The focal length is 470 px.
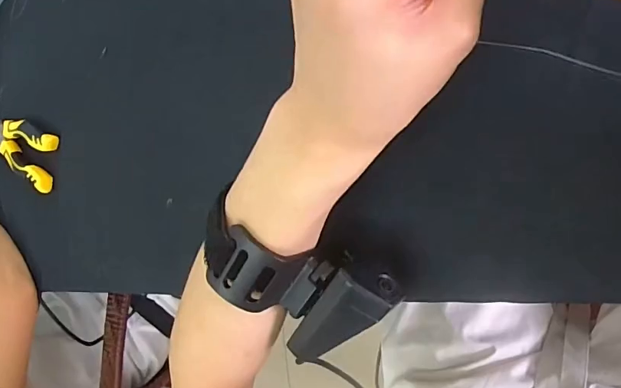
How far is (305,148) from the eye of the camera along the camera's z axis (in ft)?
0.582

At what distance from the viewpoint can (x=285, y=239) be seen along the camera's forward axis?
19.8 centimetres

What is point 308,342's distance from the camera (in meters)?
0.231

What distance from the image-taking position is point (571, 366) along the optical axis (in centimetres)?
34.9

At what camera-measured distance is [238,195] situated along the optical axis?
21.1cm
